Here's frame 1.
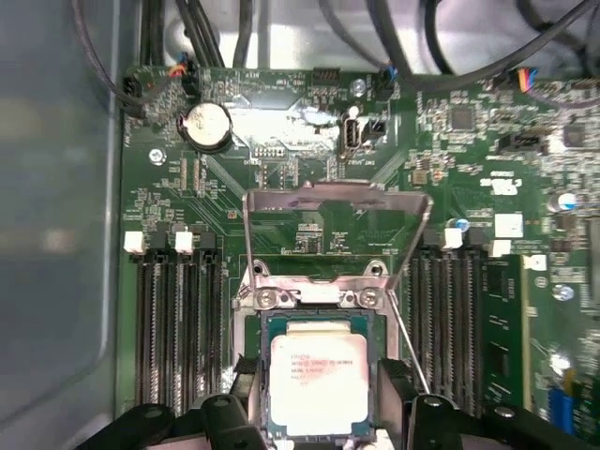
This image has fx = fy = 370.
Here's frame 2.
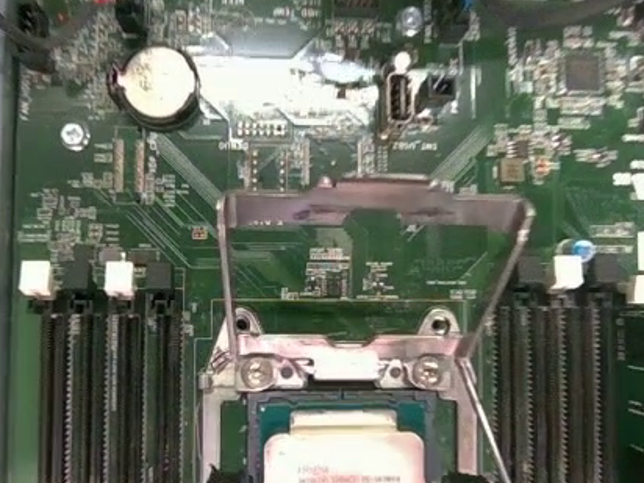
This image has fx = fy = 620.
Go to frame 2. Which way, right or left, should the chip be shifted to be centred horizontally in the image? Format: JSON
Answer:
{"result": "left"}
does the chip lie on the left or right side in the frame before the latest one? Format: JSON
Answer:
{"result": "right"}
